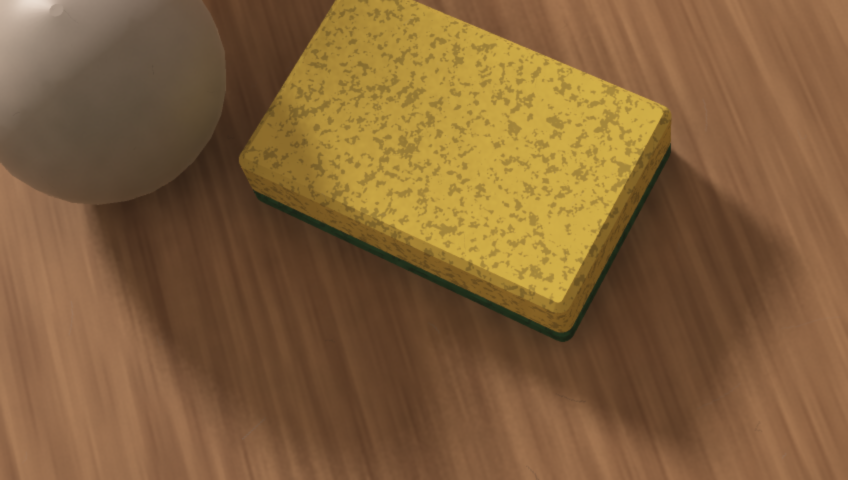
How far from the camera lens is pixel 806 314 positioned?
449 mm

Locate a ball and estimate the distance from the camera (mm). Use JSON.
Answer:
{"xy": [106, 94], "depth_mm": 430}

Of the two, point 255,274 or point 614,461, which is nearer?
point 614,461

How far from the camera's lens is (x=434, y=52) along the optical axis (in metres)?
0.463

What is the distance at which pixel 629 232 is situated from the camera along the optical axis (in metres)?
0.463

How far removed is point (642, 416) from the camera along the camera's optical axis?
0.444m

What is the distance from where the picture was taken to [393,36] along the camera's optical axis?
1.530 feet

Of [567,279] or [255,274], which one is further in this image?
[255,274]

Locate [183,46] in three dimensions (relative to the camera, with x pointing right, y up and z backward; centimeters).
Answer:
(-5.9, 4.8, -44.0)

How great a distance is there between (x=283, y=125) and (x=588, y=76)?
0.259 feet

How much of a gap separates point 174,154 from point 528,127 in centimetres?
8.9

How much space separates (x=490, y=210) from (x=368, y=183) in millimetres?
32

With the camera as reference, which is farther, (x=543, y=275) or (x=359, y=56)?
(x=359, y=56)

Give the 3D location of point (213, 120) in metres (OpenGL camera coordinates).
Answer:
(-0.054, 0.030, -0.457)

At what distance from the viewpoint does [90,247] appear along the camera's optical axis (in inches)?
18.91

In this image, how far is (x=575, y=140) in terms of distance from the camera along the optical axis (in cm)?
44.9

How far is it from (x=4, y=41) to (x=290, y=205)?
84 mm

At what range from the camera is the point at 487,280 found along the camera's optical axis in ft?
1.440
